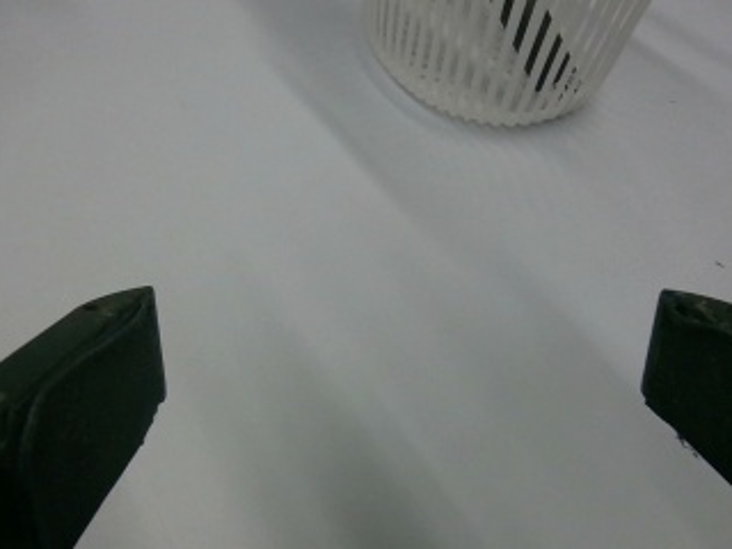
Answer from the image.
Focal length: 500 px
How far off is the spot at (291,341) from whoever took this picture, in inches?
Approximately 6.9 inches

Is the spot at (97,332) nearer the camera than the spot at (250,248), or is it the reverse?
The spot at (97,332)

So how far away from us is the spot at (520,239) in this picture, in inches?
Approximately 7.8 inches

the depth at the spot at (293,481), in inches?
Approximately 6.0 inches

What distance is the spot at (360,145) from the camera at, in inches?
Approximately 8.8 inches

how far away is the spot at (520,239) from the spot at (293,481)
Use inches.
Approximately 4.8 inches

